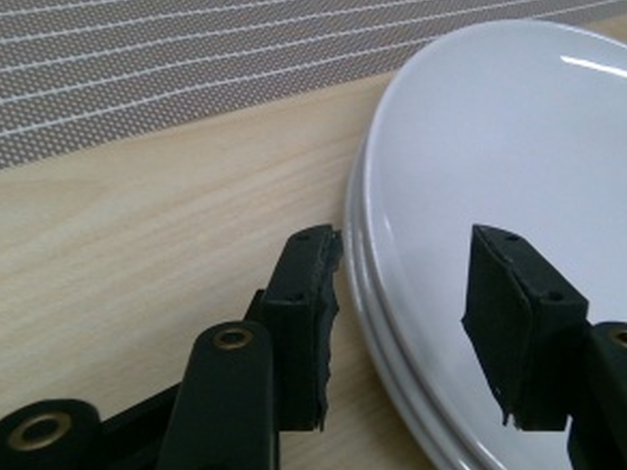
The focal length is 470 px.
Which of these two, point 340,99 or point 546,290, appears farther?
point 340,99

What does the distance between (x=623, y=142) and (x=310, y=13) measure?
15.4 centimetres

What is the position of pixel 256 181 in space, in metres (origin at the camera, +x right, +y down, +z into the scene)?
(-0.019, -0.018, 0.163)

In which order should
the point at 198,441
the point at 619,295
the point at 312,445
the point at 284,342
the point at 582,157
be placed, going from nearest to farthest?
the point at 198,441
the point at 284,342
the point at 312,445
the point at 619,295
the point at 582,157

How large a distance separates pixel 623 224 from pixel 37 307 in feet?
0.70

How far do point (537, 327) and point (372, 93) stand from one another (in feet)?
0.47

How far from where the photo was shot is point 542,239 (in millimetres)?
174

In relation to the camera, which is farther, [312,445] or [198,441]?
[312,445]

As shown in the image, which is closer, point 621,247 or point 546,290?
point 546,290

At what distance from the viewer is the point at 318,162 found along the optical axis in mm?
171

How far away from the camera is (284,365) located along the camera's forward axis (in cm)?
7.7

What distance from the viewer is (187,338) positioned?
134mm

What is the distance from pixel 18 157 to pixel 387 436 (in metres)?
0.14

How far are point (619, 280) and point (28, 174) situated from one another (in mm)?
212

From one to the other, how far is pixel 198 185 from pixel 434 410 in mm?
104

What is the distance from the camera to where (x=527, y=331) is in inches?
2.84

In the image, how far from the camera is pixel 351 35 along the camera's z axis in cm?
20.7

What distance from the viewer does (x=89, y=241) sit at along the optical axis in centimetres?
14.2

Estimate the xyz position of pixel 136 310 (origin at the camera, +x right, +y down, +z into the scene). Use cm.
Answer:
(-4.9, 2.1, 13.6)

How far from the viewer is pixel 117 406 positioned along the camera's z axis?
0.12 meters

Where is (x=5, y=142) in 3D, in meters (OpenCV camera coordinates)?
(-0.093, -0.028, 0.152)

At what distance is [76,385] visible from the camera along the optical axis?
124 mm

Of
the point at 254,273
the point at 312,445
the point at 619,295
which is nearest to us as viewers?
the point at 312,445
